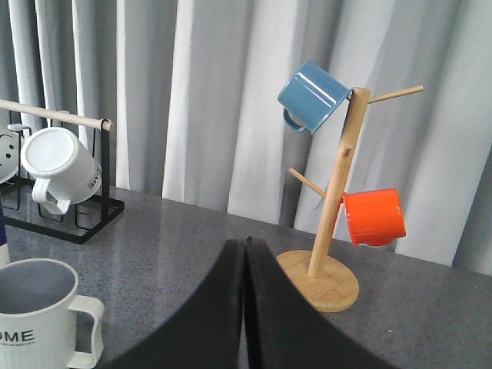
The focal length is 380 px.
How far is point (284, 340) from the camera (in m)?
0.064
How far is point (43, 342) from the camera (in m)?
0.332
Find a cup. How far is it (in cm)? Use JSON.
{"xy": [313, 94], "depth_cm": 47.2}
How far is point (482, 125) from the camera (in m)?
0.566
